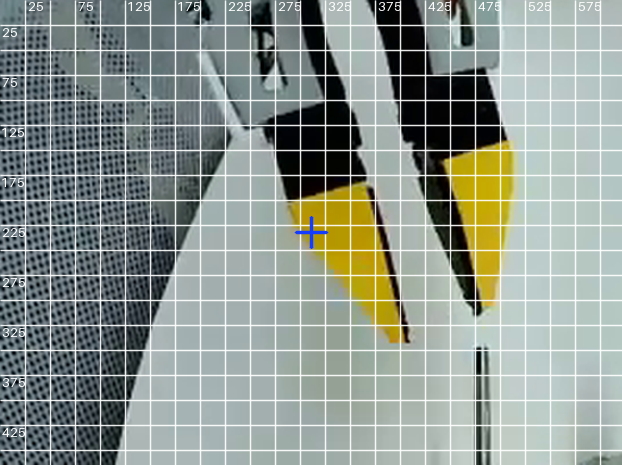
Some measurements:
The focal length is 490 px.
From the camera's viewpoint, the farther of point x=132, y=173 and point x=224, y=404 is point x=132, y=173.
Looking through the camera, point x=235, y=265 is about 24.4 cm away.
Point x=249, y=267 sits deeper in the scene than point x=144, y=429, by 4.2 cm.
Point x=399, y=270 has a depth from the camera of 22.8 cm.
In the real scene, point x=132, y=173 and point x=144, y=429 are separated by 13.5 cm, point to point.
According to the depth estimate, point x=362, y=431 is 18.5 cm from the camera.
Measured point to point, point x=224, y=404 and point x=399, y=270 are 10.3 cm apart.
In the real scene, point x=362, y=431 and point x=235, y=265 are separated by 10.3 cm, point to point.
